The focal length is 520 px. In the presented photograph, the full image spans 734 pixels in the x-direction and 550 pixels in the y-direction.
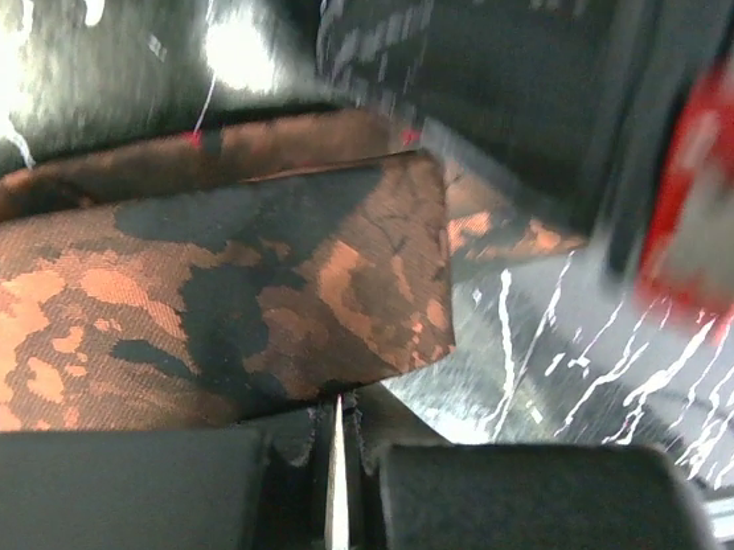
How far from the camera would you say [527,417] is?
0.657ft

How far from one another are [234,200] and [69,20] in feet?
0.18

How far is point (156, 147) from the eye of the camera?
0.342ft

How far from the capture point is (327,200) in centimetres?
8.2

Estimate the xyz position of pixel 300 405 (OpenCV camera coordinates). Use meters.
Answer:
(-0.012, 0.024, 0.093)

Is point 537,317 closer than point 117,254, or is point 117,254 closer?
point 117,254

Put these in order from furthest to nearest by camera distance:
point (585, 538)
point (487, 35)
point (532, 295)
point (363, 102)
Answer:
point (532, 295), point (363, 102), point (487, 35), point (585, 538)

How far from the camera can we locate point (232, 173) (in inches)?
4.37

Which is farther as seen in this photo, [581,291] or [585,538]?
[581,291]

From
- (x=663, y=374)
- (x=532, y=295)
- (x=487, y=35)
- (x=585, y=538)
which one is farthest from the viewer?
(x=663, y=374)

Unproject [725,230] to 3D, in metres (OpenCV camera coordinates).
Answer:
(0.026, -0.003, 0.038)

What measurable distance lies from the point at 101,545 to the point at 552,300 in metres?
0.17

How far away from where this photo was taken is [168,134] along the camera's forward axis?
11.1cm

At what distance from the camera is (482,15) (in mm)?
67

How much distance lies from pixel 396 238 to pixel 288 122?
4.3 cm

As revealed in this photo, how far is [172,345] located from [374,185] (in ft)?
0.14

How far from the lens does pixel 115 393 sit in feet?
0.26

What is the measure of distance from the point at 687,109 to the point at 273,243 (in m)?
0.06

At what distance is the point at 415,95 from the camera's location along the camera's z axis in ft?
0.28

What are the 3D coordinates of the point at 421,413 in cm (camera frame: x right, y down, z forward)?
(1.0, 2.5, 9.3)

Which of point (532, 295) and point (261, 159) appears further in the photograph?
point (532, 295)

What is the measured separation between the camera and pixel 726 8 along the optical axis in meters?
0.04

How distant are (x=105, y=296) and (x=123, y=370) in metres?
0.01
